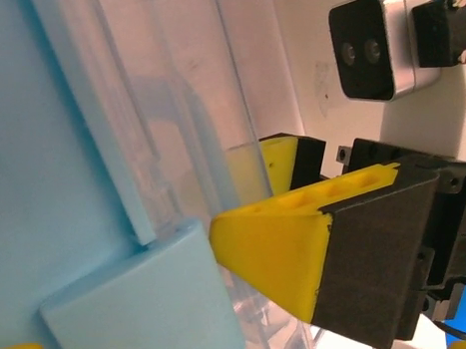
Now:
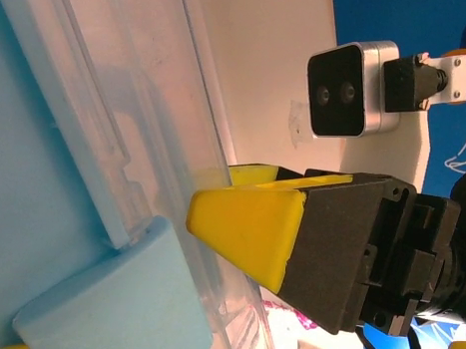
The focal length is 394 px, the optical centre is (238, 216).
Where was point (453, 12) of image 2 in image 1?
out of view
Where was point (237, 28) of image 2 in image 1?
[305, 6]
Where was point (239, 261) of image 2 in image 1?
moved
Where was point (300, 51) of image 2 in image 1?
hidden
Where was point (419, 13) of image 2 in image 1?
out of view
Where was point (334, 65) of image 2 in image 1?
moved
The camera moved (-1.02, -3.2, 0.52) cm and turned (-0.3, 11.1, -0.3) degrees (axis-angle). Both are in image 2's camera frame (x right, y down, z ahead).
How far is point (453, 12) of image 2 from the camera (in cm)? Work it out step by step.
In image 1: out of view, so can't triangulate
Estimated depth: about 42.4 cm
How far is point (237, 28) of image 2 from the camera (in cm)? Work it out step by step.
In image 1: (305, 6)
Lens distortion: small
With the camera's turn undone = (305, 6) rotated by (0.3, -11.1, 0.3) degrees = (229, 6)
Disparity in y = 6 - 28 = -22 px
Pixels from centre = 6 - 216 = -210 px
Depth = (focal length * move down - pixels from centre * move ahead) / disparity = (394 * (-3.2) - (-210) * 0.52) / (-22) = (-1260.8 - (-109.2)) / (-22) = -1151.6 / (-22) = 52.3 cm
